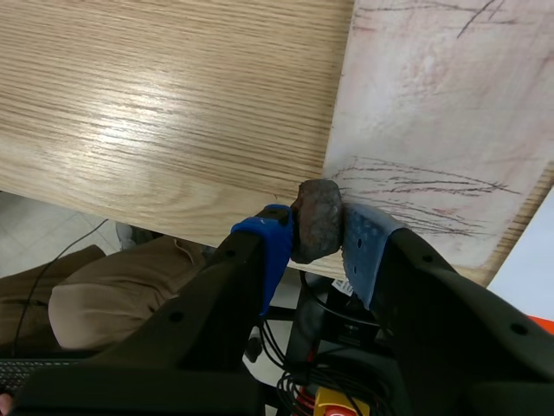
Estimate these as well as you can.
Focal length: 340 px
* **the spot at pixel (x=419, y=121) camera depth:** 10.1 centimeters
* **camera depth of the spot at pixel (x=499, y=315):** 7.8 centimeters
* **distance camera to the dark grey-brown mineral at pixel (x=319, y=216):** 13.9 centimeters
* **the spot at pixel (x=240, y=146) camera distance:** 13.0 centimeters
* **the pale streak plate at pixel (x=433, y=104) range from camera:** 9.8 centimeters
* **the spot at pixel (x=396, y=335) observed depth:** 11.3 centimeters
